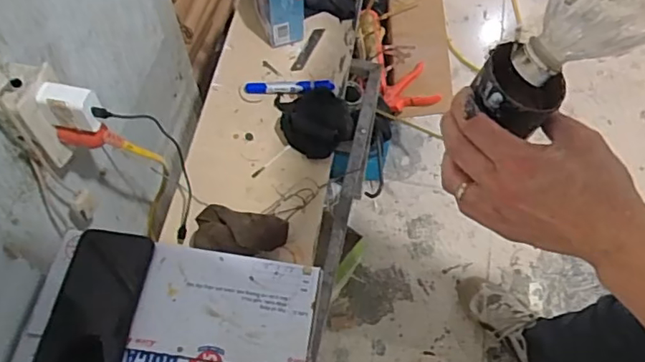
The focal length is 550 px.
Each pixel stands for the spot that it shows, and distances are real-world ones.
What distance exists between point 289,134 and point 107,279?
1.661 ft

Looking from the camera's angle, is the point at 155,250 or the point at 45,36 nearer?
the point at 155,250

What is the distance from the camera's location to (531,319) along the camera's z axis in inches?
43.99

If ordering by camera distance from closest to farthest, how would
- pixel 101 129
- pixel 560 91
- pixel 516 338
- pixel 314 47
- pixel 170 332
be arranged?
pixel 560 91 < pixel 170 332 < pixel 101 129 < pixel 314 47 < pixel 516 338

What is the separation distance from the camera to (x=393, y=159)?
142.0 centimetres

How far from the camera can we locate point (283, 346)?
530 mm

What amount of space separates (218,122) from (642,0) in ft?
2.04

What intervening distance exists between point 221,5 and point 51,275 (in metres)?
1.02

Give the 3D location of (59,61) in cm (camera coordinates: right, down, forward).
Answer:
(-33.0, -15.0, 69.4)

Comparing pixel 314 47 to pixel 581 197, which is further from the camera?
pixel 314 47

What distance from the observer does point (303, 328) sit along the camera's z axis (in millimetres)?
541

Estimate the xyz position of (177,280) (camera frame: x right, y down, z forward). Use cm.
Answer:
(-14.7, 10.1, 56.1)

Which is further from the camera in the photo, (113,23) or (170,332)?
(113,23)

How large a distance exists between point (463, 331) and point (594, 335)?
31.0 cm

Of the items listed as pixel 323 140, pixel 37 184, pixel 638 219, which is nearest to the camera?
pixel 638 219

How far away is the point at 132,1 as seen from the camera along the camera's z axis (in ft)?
2.87

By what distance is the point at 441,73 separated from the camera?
1.19 meters

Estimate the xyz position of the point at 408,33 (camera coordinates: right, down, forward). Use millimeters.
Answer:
(197, -338, 1271)

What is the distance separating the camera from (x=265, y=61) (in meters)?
0.90

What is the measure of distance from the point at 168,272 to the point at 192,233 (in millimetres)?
193

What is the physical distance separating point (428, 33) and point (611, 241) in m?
0.98

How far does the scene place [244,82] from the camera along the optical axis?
87.4cm

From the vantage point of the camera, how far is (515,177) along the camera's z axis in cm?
37.9
